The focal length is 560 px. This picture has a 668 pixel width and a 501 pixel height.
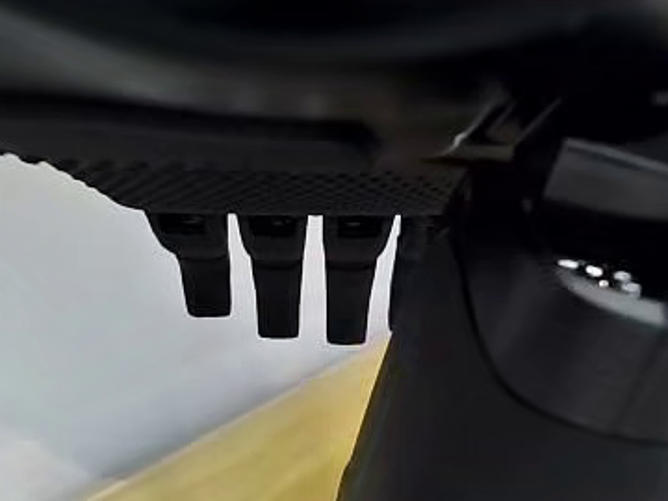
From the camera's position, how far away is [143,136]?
0.066 metres

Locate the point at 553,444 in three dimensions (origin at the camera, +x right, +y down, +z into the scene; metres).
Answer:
(0.023, 0.021, 0.059)

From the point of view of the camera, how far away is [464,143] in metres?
0.063

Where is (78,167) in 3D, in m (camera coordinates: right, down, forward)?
(-0.035, -0.011, 0.078)

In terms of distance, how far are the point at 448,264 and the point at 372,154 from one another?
1.6cm

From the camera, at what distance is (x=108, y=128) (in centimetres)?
6.5

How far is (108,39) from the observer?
55 millimetres

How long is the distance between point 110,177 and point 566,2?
6.0 centimetres

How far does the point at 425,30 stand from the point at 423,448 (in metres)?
0.045

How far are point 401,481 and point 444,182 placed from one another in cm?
3.8

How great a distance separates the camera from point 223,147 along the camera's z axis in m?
0.069

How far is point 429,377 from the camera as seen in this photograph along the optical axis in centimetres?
6.3

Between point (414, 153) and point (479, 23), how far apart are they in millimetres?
16

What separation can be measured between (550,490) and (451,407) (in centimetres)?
1.5

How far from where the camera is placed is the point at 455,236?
6.2 centimetres

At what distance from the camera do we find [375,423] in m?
0.073

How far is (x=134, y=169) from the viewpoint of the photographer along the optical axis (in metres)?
0.078

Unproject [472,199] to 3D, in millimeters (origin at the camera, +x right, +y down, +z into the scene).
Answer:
(15, -5, 63)
